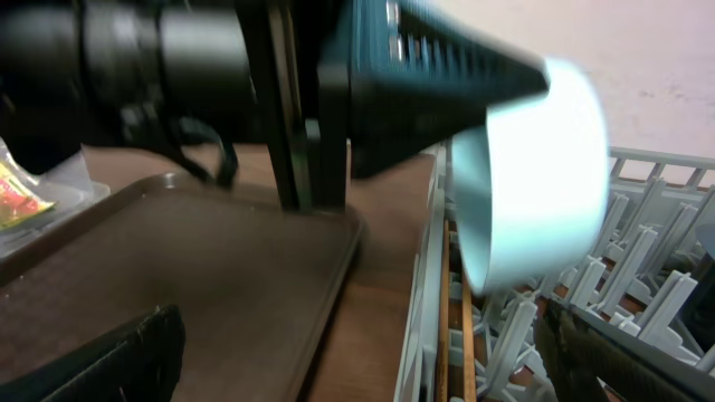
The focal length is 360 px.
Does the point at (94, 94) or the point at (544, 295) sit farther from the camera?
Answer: point at (544, 295)
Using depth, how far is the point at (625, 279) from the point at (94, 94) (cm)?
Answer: 37
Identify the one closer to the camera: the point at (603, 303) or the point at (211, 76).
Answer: point at (211, 76)
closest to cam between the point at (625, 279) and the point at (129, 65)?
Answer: point at (129, 65)
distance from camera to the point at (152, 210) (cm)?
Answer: 43
